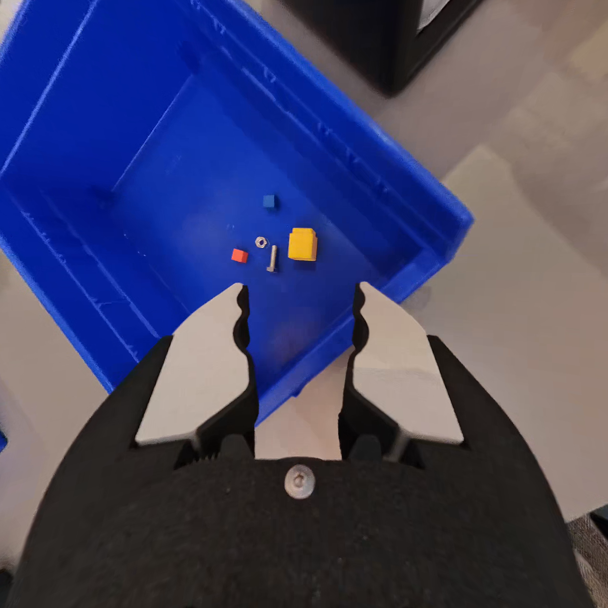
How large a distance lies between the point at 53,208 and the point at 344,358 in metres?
0.290

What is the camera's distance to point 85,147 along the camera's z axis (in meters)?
0.228

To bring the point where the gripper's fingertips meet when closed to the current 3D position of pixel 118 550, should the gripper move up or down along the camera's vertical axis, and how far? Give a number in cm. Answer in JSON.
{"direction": "down", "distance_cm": 4.9}

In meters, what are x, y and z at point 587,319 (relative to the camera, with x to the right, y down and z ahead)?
(0.200, 0.011, 0.180)

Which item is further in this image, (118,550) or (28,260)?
(28,260)

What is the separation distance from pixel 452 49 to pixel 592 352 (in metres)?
0.242

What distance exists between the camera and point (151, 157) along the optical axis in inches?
10.16

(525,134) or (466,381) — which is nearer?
(466,381)

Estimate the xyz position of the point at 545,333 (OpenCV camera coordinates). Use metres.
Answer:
(0.177, 0.022, 0.187)

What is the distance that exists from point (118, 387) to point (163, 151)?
0.878ft

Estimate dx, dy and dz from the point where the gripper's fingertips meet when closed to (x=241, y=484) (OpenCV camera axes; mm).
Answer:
(-11, 44, -95)

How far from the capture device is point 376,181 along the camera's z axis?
0.141 metres

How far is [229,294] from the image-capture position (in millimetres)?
114

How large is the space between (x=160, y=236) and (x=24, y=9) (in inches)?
6.14

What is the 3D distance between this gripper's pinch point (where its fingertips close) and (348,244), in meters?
0.092

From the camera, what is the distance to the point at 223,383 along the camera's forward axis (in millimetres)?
73

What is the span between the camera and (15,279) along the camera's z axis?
1.062 ft

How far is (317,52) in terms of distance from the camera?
0.701ft

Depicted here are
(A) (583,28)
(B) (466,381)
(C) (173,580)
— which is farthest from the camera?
(A) (583,28)

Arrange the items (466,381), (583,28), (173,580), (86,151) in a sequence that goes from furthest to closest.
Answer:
(86,151), (583,28), (466,381), (173,580)

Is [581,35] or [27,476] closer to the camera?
[581,35]

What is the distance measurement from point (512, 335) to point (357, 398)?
0.189m

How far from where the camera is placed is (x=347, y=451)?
231 millimetres

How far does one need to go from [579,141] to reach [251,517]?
27.9 cm

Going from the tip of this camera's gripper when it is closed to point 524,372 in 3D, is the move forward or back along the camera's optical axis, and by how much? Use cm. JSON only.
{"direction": "forward", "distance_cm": 4.9}

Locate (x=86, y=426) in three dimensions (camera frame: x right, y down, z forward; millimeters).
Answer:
(-53, 30, 62)

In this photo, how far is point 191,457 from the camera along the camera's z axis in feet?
0.203
